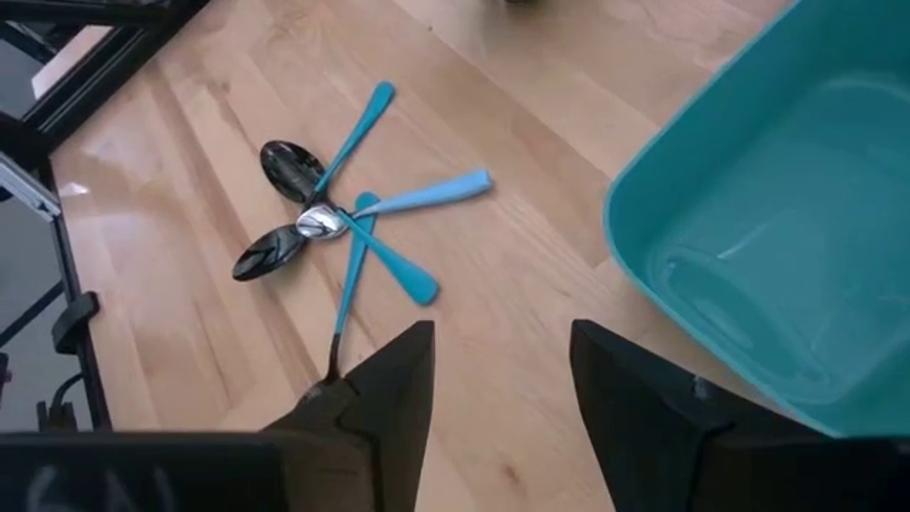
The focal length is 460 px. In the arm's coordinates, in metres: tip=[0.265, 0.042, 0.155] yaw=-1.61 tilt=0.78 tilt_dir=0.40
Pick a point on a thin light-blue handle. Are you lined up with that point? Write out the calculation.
Thin light-blue handle: pixel (418, 283)
Where the gripper would land if lowered vertically: (596, 383)
Offset right in the picture ≈ -0.111 m
Offset up in the picture ≈ 0.069 m
Picture right, in the arm's axes = (cos(yaw), sin(yaw)) = (cos(-1.61), sin(-1.61)) = (-0.039, -0.999)
Picture up, in the arm's axes = (-sin(yaw), cos(yaw)) = (0.999, -0.039)
Move = offset right × picture right + offset up × picture up = -0.111 × (-0.039, -0.999) + 0.069 × (0.999, -0.039) = (0.073, 0.108) m
New position = tip + move = (0.265, 0.042) + (0.073, 0.108) = (0.338, 0.150) m
Length of the move = √(0.073² + 0.108²) = 0.130 m
Lined up (within 0.02 m)? 0.130 ≥ 0.02, so no
